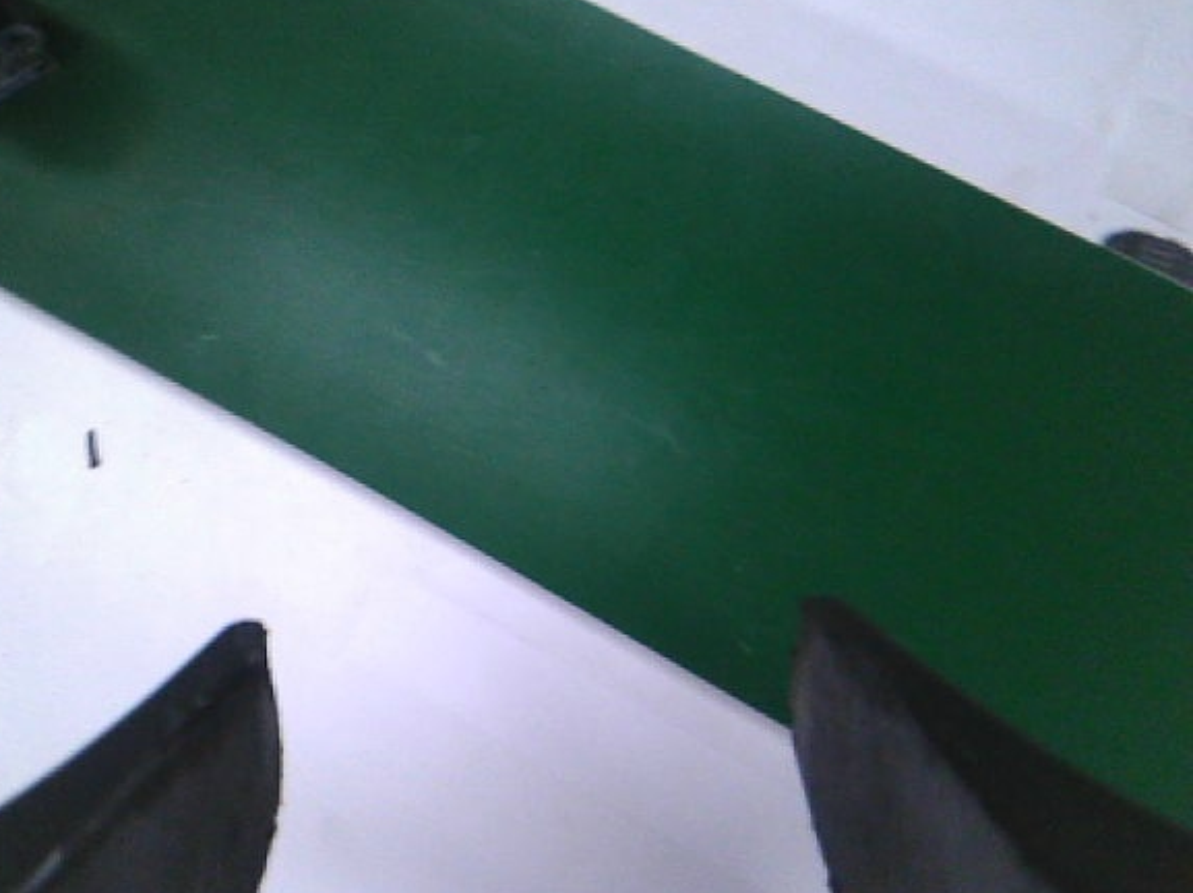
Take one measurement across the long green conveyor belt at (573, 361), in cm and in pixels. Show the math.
Physical size ≈ 14.4 cm
Opposite edges: (484, 546), (714, 69)
Size in the image = sqrt((714 - 484)^2 + (546 - 69)^2) = 530 px
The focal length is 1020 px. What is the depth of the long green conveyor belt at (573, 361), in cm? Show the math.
Distance from the camera = focal length * physical size / size in the image = 1020 * 14.4 / 530 = 27.7 cm
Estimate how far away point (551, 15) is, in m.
0.284
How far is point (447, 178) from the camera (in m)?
0.277
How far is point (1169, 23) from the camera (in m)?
0.360
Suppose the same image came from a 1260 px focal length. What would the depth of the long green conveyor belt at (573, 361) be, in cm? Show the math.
Distance from the camera = focal length * physical size / size in the image = 1260 * 14.4 / 530 = 34.2 cm
